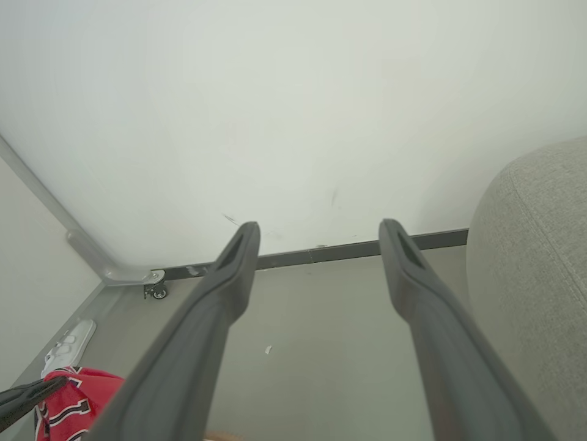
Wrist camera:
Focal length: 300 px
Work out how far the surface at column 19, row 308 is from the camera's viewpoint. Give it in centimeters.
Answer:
66.4
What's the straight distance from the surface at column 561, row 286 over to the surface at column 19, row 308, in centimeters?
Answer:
92.9
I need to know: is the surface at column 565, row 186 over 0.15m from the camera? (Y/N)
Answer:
Y
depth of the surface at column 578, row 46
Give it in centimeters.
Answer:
38.5
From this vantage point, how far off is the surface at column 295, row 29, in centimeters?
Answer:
44.3
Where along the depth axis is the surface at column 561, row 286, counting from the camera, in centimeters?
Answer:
20.4
